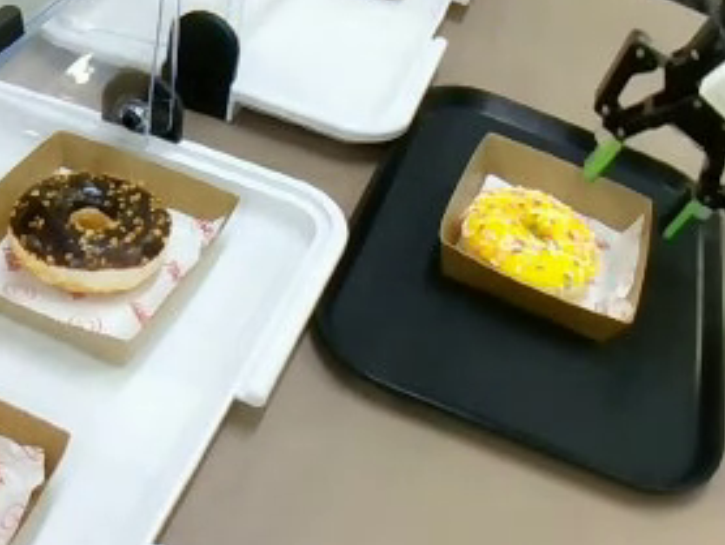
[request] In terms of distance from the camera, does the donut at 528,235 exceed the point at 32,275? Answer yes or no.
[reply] Yes.
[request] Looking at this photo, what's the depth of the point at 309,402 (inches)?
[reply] 20 inches, roughly.
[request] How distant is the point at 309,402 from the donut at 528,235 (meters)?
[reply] I get 0.21 meters.
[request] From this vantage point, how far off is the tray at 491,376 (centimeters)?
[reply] Its depth is about 56 centimeters.
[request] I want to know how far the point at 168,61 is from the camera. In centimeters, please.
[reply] 58 centimeters, roughly.
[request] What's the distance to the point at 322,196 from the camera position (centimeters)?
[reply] Maybe 60 centimeters.
